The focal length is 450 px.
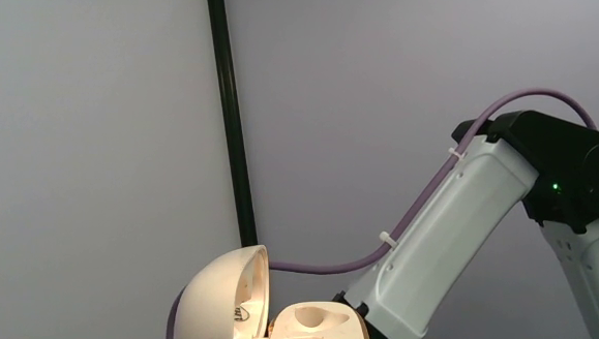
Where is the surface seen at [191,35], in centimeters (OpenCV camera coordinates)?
(-23.3, -29.1, 97.8)

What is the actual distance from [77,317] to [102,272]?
78 mm

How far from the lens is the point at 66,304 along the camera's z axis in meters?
0.707

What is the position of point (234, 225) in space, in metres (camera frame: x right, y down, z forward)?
(-0.148, 0.129, 1.043)

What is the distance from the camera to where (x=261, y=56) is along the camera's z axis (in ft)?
3.274

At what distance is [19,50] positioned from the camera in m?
0.670

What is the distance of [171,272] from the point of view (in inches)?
34.65

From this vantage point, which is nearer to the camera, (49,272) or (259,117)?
(49,272)

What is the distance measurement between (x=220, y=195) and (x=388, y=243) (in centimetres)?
69.2

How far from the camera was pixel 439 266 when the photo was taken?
13.65 inches

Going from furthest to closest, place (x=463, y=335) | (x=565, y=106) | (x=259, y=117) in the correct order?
1. (x=259, y=117)
2. (x=463, y=335)
3. (x=565, y=106)

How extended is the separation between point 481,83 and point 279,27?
441 millimetres

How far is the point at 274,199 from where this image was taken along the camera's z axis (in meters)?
1.017

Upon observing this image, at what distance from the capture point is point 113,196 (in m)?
0.788

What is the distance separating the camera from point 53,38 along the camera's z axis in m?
0.715

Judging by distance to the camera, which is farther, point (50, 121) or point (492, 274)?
point (492, 274)

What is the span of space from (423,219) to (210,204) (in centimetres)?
69.2

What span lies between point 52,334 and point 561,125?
2.374ft

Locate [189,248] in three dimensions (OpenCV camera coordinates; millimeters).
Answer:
(-221, 160, 925)

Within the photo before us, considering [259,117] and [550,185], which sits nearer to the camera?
[550,185]

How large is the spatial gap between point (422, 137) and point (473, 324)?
1.132 ft

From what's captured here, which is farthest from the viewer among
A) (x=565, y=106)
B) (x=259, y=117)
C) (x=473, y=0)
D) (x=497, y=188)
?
(x=259, y=117)

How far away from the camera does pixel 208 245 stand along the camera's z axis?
97.0cm
